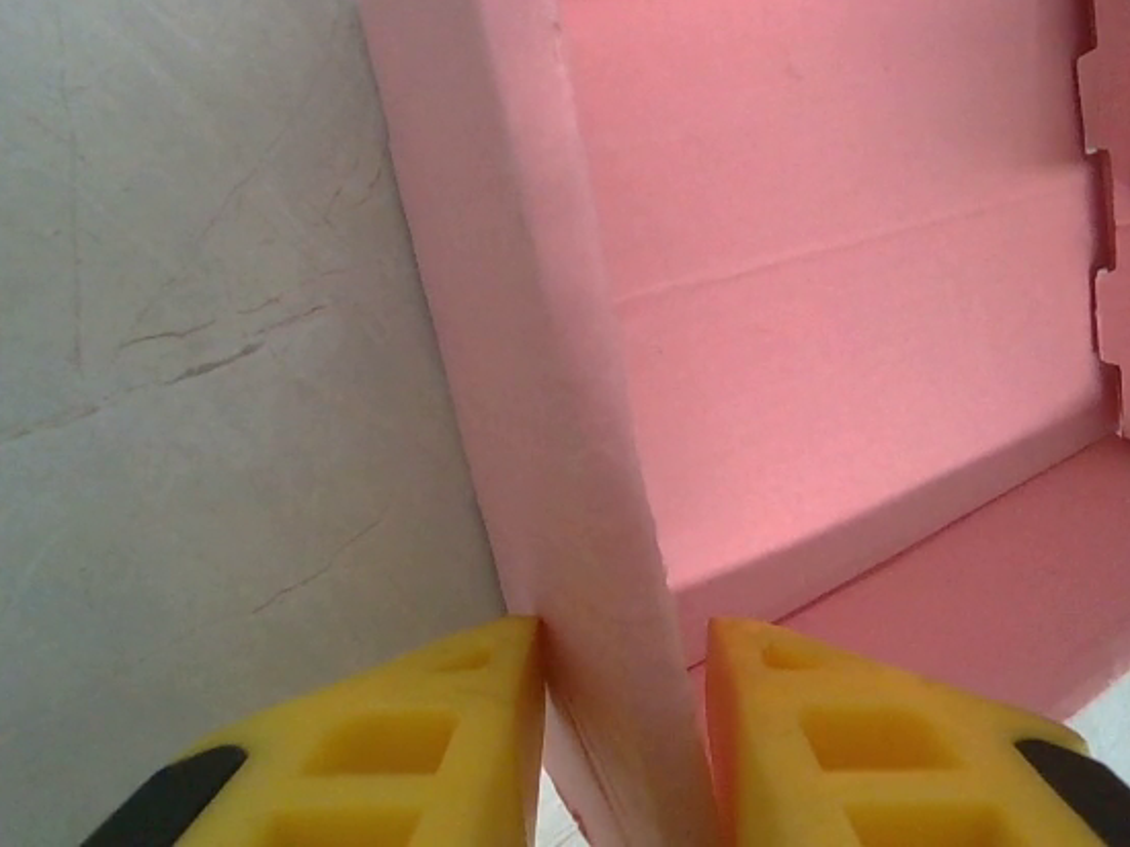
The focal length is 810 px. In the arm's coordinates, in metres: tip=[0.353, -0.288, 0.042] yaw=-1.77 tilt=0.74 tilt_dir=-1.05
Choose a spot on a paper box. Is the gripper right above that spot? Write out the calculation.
Paper box: at (759, 199)
Spot straight below the gripper: (536, 616)
Gap right in the image ≈ 0.038 m
Gap up in the image ≈ 0.061 m
Image right, in the arm's axes = (cos(yaw), sin(yaw)) = (cos(-1.77), sin(-1.77)) = (-0.198, -0.980)
Image up, in the arm's axes = (-sin(yaw), cos(yaw)) = (0.980, -0.198)
Move = gap right × image right + gap up × image up = 0.038 × (-0.198, -0.980) + 0.061 × (0.980, -0.198) = (0.052, -0.049) m
Target = tip + move = (0.353, -0.288) + (0.052, -0.049) = (0.405, -0.337) m
Length of the move = √(0.052² + (-0.049)²) = 0.071 m
Lined up (within 0.02 m)? 0.071 ≥ 0.02, so no
